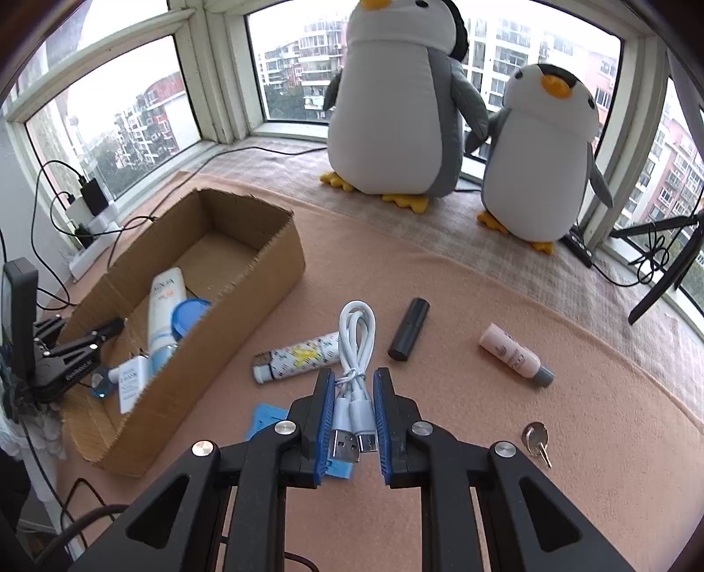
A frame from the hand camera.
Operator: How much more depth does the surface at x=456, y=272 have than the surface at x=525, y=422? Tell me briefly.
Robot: It's 8.3cm farther away.
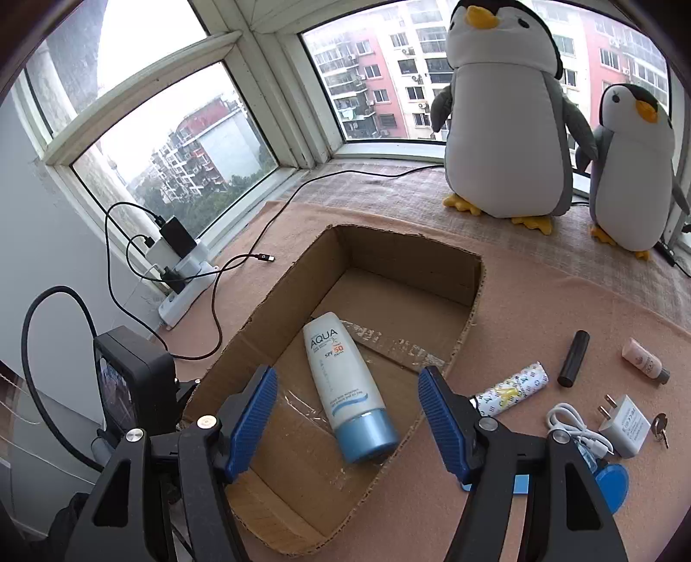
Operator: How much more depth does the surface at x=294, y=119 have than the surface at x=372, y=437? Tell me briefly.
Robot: It's 29.4cm farther away.
